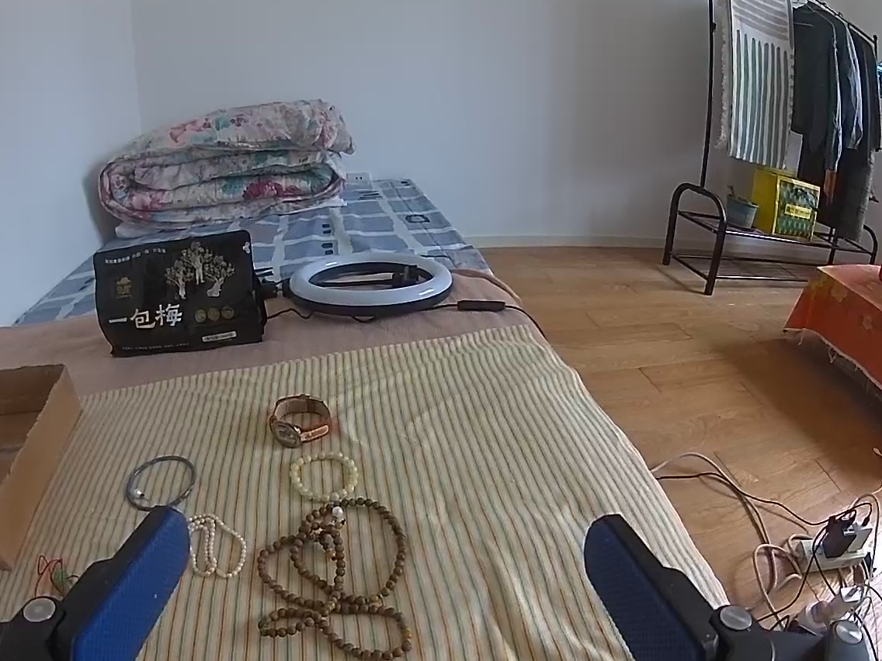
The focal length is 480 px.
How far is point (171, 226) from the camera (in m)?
1.25
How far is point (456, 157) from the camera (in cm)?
172.9
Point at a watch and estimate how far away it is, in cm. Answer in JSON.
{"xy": [300, 422], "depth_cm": 47.5}
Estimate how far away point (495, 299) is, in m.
0.72
